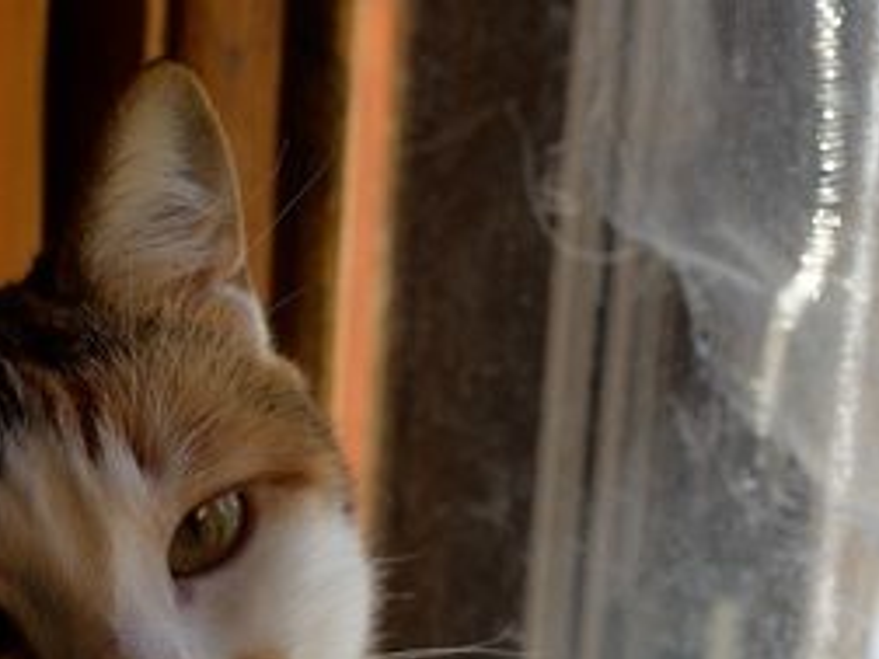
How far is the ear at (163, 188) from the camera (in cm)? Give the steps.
Edges: (163, 60), (163, 318)
True size ≈ 4.5 cm
Size in pixels = 318 - 60 = 258 px
Focal length ≈ 2900 px
Depth = focal length · true size / size in pixels = 2900 · 4.5 / 258 = 50.6 cm
